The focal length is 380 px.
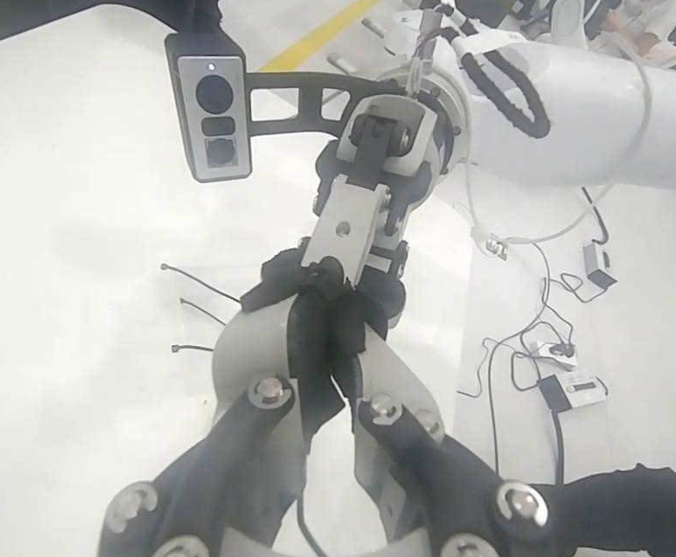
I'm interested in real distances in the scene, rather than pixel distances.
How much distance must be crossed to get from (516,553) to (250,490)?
0.050 meters

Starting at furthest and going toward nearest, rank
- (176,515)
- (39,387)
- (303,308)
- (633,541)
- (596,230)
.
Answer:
1. (596,230)
2. (633,541)
3. (39,387)
4. (303,308)
5. (176,515)

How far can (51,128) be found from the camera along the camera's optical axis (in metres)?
0.385

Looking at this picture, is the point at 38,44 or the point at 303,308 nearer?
the point at 303,308

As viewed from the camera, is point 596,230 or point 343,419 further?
point 596,230

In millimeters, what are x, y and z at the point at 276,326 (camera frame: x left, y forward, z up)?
(19, 114, -15)

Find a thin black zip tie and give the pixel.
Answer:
(304, 521)

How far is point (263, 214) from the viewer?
43.8cm

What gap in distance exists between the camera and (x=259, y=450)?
3.13 inches

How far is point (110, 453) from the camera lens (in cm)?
25.8

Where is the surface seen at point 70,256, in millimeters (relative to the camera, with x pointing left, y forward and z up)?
(225, 324, 16)

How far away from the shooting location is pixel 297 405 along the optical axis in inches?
3.58

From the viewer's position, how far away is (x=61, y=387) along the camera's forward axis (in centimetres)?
26.9

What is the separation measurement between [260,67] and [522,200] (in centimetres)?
153.7

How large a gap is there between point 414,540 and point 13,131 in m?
0.471

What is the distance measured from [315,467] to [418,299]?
0.237 m

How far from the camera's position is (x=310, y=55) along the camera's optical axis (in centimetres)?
204.5

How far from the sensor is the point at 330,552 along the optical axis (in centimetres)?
27.7
